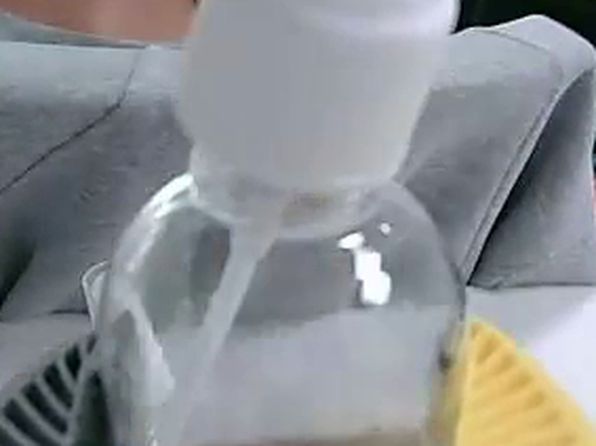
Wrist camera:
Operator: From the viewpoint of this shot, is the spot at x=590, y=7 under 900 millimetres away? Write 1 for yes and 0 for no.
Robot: 0
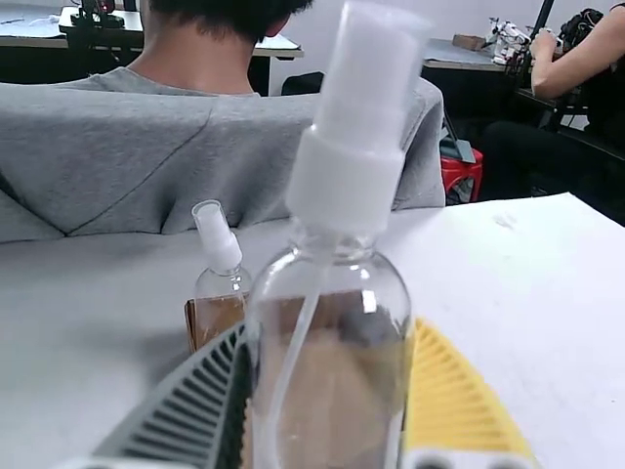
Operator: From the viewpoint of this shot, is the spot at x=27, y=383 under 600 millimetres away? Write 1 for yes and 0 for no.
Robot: 1
